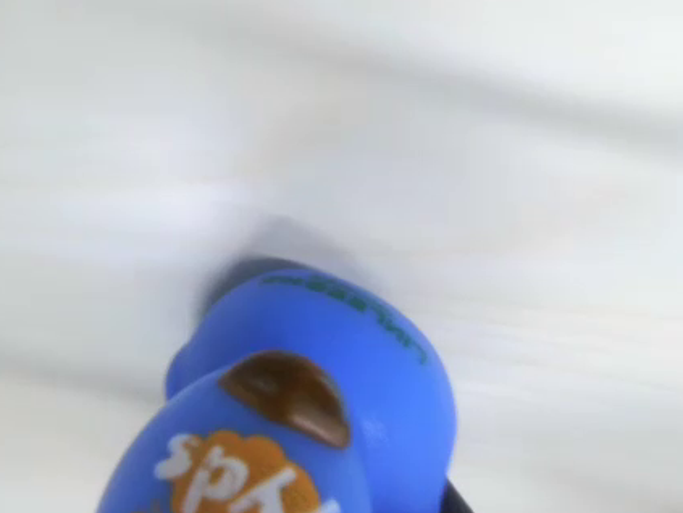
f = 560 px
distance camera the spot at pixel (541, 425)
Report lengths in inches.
I'd estimate 5.2 in.
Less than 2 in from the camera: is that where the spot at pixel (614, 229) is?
no
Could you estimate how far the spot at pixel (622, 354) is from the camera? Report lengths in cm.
Maybe 12.8 cm.
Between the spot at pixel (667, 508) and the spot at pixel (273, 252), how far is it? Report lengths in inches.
It's about 4.5 in.
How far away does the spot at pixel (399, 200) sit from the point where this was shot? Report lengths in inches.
4.6 in or so.
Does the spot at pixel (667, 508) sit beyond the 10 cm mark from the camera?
yes
